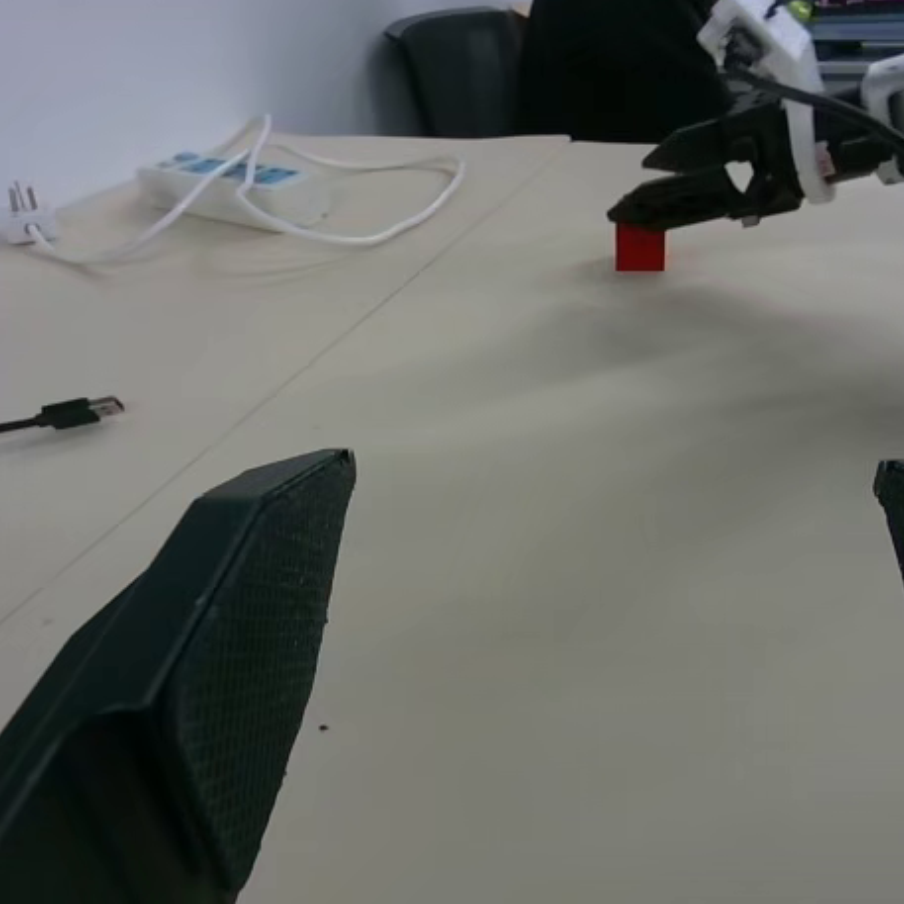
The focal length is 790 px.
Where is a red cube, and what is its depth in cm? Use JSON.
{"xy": [639, 250], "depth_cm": 50.1}
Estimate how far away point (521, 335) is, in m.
0.44
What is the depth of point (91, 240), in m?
0.64
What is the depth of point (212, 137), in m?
0.77
